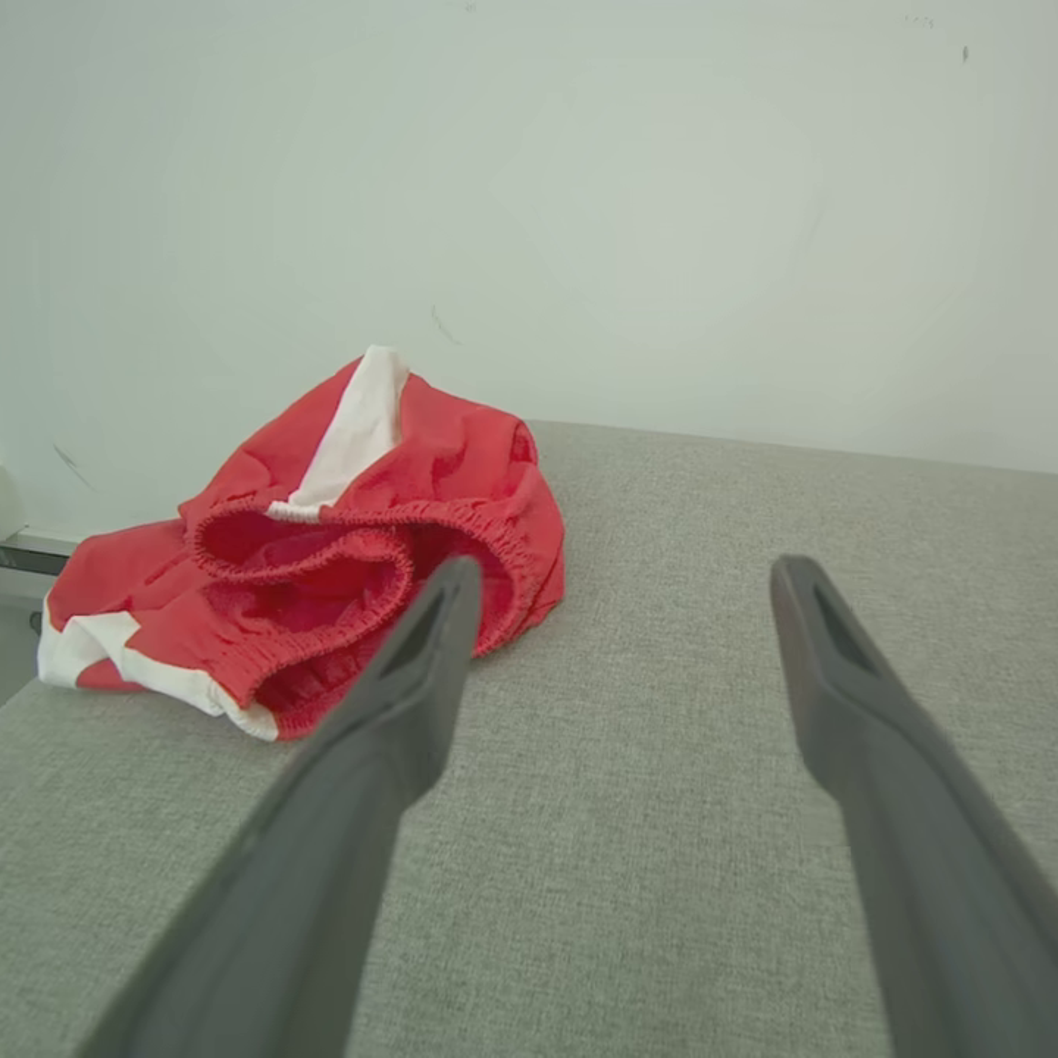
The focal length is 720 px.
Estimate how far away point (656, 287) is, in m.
0.59
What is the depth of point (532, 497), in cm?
31.6
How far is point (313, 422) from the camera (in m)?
0.32
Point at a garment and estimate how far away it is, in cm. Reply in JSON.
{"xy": [227, 607], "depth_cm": 24.7}
